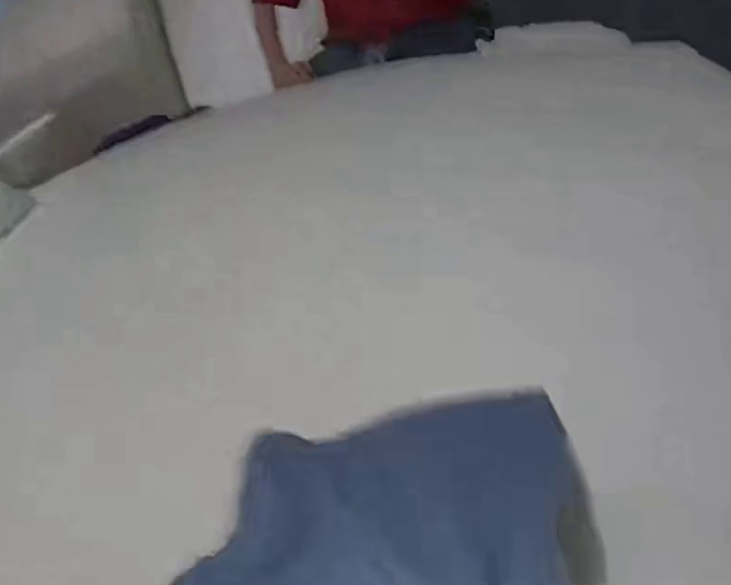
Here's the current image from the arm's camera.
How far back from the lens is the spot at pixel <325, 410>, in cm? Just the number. 28.9
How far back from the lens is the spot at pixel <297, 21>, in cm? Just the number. 239.6
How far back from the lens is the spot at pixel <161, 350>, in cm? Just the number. 39.9
